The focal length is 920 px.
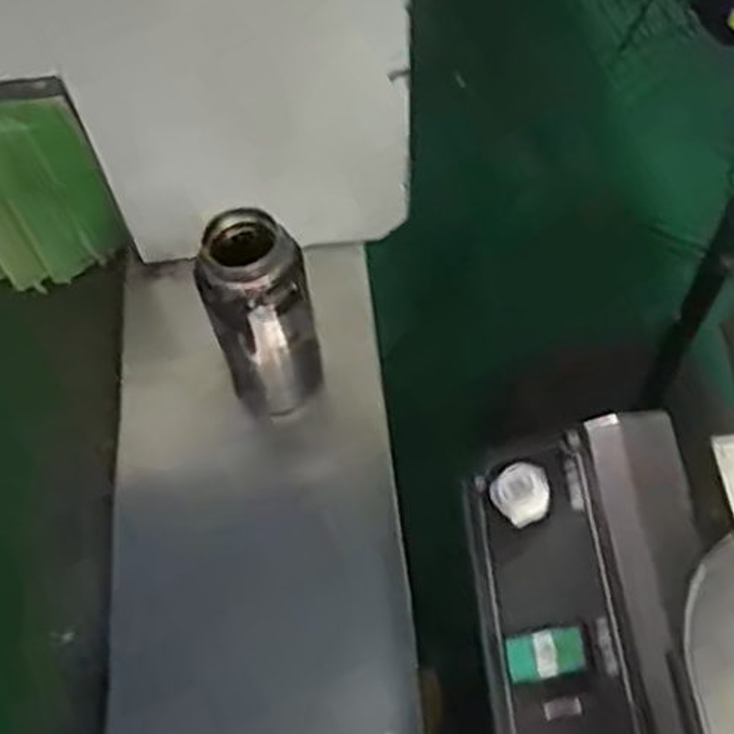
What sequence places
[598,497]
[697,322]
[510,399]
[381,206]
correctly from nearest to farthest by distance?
1. [598,497]
2. [381,206]
3. [697,322]
4. [510,399]

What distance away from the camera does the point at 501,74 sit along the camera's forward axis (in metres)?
1.361

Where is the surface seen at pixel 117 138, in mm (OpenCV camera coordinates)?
(-255, -238, 963)

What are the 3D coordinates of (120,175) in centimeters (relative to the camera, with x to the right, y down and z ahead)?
(-24.9, -19.7, 95.6)

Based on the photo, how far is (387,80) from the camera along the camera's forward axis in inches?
31.33

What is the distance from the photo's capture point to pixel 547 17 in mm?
1313

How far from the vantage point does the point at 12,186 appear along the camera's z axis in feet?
2.738

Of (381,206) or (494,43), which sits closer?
(381,206)

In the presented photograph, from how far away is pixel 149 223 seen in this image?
95.4cm

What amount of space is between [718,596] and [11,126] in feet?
2.129

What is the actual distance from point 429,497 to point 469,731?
34.8 cm

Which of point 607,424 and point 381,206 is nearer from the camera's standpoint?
point 607,424

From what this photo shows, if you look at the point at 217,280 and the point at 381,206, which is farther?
the point at 381,206

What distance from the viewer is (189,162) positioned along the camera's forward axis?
93.4 cm

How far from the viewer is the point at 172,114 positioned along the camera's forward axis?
2.985ft

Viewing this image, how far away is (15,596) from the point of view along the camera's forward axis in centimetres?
168.6

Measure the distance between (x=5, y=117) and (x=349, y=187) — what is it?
31.4 cm

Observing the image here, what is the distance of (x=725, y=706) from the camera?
19.48 inches

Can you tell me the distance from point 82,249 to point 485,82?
0.721 metres

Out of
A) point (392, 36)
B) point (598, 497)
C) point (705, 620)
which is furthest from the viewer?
point (392, 36)

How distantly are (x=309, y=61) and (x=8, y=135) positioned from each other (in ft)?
0.858

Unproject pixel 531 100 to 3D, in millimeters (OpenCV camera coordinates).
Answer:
(245, -399, 1332)
